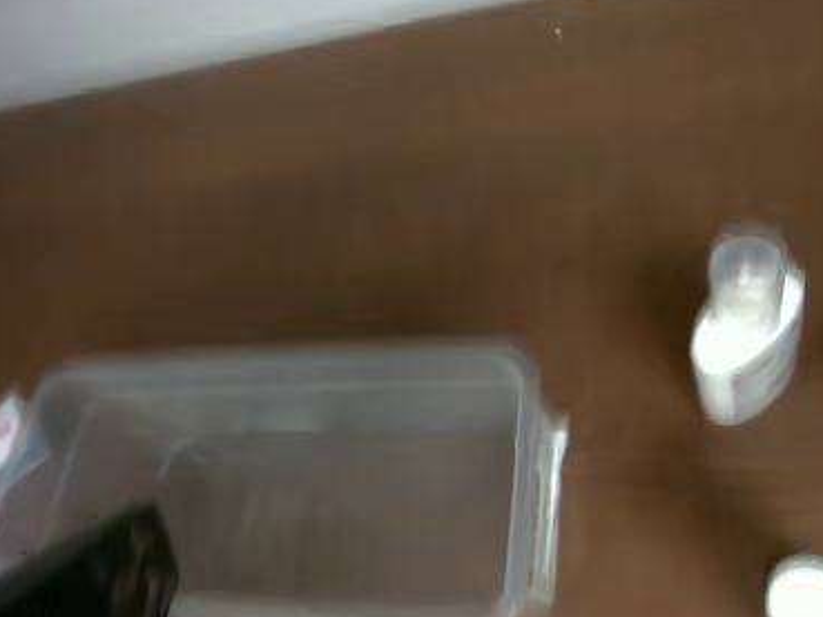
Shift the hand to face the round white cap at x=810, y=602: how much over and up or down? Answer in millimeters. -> right 103; down 141
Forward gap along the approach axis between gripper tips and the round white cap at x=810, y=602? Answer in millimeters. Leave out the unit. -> 113
